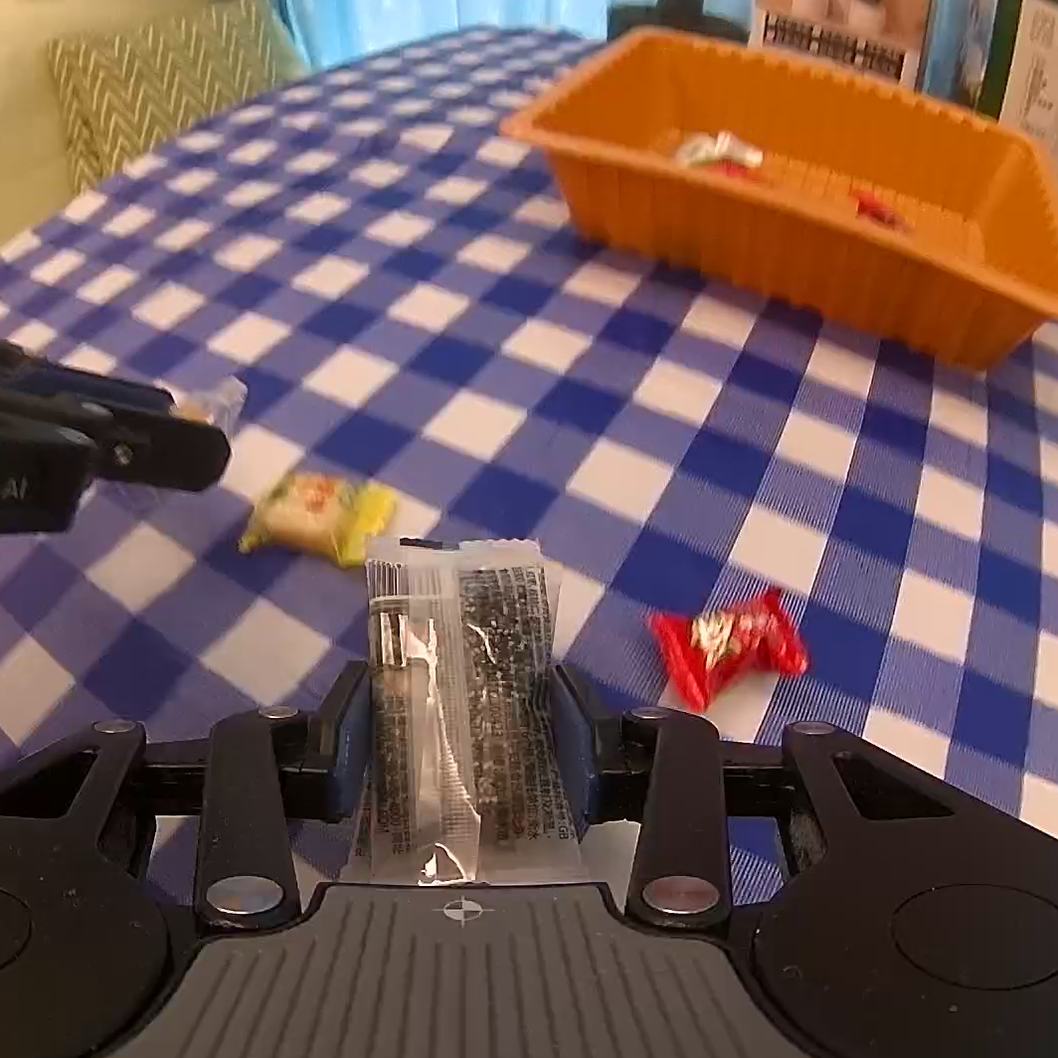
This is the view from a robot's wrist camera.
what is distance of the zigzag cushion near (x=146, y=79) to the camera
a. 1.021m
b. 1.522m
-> a
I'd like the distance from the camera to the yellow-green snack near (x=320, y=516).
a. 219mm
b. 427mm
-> a
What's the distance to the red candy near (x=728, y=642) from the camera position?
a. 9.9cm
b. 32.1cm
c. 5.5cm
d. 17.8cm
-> d
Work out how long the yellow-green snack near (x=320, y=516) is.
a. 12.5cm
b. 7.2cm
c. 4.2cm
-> c
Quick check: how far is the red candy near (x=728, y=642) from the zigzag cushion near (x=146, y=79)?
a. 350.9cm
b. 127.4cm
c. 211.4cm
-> b
